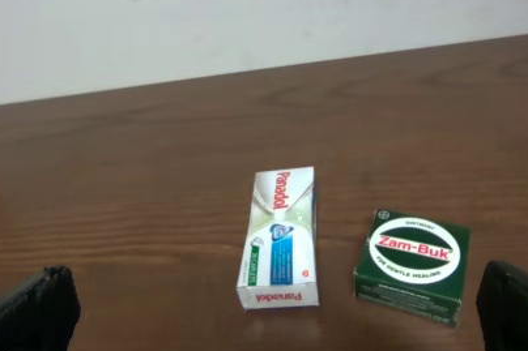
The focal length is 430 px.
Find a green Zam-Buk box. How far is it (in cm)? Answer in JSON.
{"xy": [411, 269], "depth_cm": 26.0}
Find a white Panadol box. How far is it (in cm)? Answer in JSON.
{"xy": [277, 277], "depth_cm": 26.8}
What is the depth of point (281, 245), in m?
0.284
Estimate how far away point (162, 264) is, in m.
0.325
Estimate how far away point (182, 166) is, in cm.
43.5
